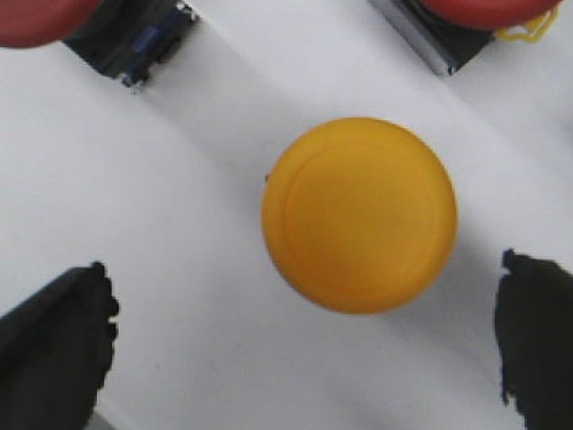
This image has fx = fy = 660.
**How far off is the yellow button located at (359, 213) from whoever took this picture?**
127 mm

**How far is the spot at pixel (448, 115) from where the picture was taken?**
196 mm

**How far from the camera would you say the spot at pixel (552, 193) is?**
195 mm

